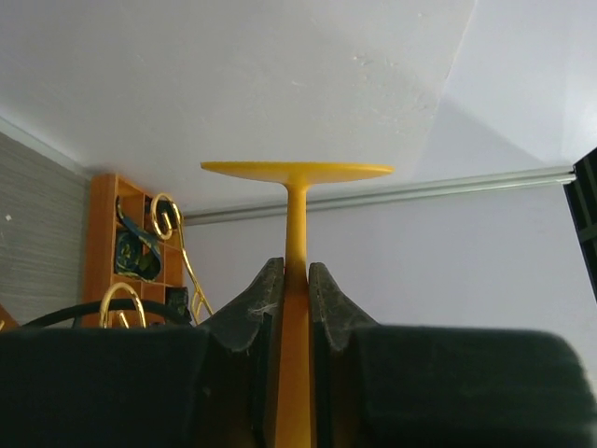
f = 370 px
Question: distance from camera to pixel (228,208)? Reply in plain English.
Answer: Roughly 87.8 cm.

Question: Report the depth value at pixel (398,64). Reply in plain English.
Answer: I'd say 45.0 cm.

Question: What's the depth of pixel (524,91) in this frame? Reply in plain English.
Answer: Maybe 52.3 cm.

